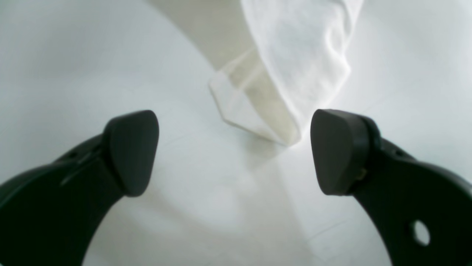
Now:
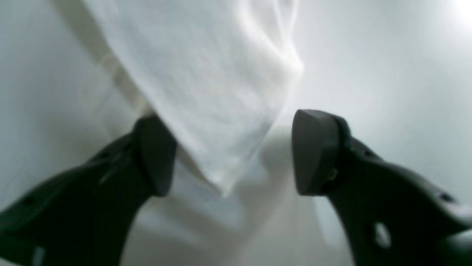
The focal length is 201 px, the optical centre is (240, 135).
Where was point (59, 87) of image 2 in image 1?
[201, 65]
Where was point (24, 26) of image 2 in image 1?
[181, 30]
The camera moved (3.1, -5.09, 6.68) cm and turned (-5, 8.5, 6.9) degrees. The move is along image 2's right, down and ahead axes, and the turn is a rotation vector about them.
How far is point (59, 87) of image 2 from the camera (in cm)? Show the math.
Same point in image 1: (201, 65)
Lens distortion: small
Corrected for the turn = (201, 65) rotated by (5, -8.5, -6.9) degrees = (157, 49)
Disparity in x = 157 − 59 = 98 px
Pixels from centre = 157 − 240 = -83 px
Depth = (focal length × move right − pixels from centre × move ahead) / disparity = (201 × 3.1 − (-83) × 6.68) / 98 = (623.1 − (-554.44)) / 98 = 1177.54 / 98 = 12.0 cm
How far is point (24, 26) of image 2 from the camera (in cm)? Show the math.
Same point in image 1: (181, 30)
Lens distortion: too large to triangulate
Depth ≈ 12.5 cm
